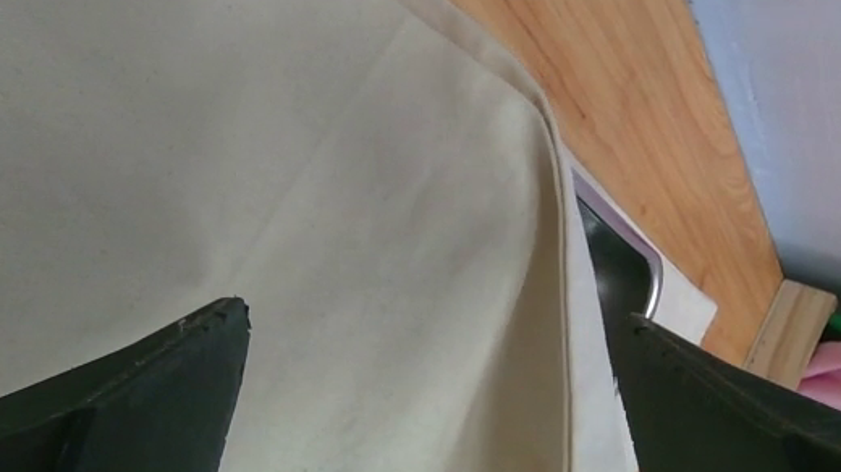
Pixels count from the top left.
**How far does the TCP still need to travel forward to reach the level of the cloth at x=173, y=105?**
44 mm

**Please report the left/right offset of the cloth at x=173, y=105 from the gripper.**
left: 65 mm

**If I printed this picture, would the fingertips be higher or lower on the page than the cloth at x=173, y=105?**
lower

